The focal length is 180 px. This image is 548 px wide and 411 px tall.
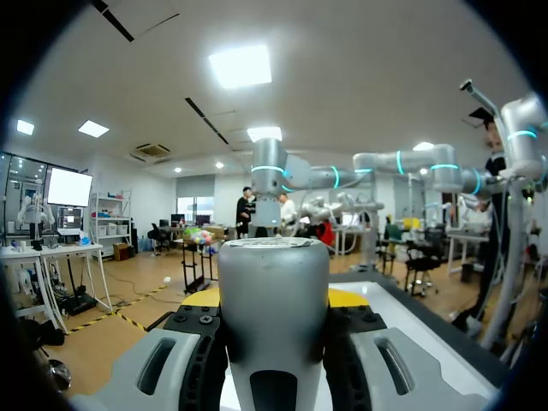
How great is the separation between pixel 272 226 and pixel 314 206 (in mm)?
1325

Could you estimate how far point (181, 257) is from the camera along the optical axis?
409.0 centimetres

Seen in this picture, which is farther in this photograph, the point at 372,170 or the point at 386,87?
the point at 386,87

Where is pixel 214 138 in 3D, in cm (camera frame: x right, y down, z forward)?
(-126.7, -146.3, 325.3)

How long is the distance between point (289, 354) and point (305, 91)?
251.2 cm

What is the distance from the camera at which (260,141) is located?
536 mm

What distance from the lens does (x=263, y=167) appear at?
52.0 cm

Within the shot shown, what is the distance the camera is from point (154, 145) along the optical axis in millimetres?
3070

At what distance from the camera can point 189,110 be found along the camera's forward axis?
7.111 feet

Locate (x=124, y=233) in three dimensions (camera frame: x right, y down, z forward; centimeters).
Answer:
(-386.5, 54.5, 333.4)

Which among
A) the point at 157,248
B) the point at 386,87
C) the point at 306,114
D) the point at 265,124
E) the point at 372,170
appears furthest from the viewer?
the point at 157,248

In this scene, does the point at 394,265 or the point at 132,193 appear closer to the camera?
the point at 394,265

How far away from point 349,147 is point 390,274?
2802 millimetres

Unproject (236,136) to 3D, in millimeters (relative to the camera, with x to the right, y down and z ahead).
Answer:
(-809, -1471, 3278)

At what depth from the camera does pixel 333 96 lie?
2.007m

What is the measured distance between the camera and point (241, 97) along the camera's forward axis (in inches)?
80.84

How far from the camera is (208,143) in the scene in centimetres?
345.1

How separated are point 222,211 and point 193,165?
5.106 feet

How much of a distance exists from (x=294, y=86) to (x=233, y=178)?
3.625 metres

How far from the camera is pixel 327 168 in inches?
28.05

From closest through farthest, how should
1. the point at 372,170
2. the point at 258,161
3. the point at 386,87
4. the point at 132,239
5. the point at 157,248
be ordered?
the point at 258,161
the point at 372,170
the point at 386,87
the point at 132,239
the point at 157,248

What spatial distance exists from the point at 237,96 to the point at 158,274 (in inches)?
124.80
